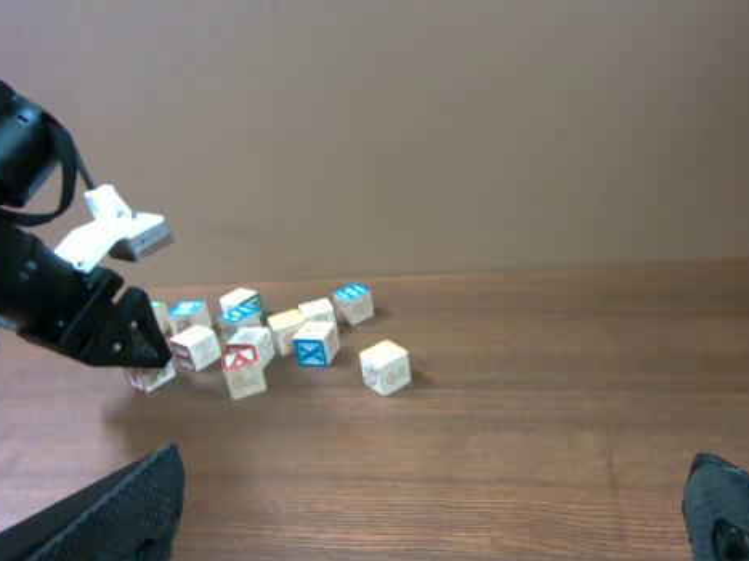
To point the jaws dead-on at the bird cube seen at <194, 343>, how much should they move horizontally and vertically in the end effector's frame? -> left 8.7 in, down 6.8 in
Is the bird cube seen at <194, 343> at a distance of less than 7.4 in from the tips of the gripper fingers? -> nope
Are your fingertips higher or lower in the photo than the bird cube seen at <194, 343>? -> lower
